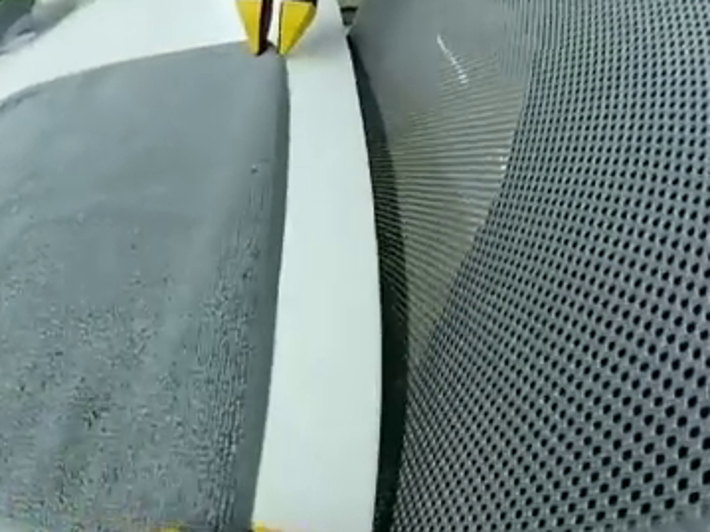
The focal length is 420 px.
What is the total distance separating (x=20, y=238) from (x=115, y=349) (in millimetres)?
105

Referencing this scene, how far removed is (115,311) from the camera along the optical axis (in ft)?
0.488

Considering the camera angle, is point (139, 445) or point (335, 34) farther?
point (335, 34)

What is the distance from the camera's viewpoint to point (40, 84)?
303mm

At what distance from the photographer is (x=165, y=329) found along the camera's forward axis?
14.7 cm

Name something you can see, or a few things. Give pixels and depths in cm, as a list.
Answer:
- white table [317,317]: 15.6 cm
- grey towel [72,275]: 15.9 cm

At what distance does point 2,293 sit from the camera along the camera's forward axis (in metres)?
0.150

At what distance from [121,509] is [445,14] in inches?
12.18

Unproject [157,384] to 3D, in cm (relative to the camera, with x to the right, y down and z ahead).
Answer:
(-7.0, 4.2, 13.3)

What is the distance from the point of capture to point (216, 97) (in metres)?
0.253

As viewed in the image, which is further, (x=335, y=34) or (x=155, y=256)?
(x=335, y=34)

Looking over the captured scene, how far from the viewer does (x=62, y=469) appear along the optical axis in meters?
0.107

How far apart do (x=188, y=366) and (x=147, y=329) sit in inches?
0.98

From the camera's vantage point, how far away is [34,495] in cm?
9.9

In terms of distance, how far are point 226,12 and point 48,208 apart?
0.309 m

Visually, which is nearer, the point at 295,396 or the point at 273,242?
the point at 295,396

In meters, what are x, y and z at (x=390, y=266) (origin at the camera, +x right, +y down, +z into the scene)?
(0.016, 0.000, 0.185)

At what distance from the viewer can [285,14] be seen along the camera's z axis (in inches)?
10.51
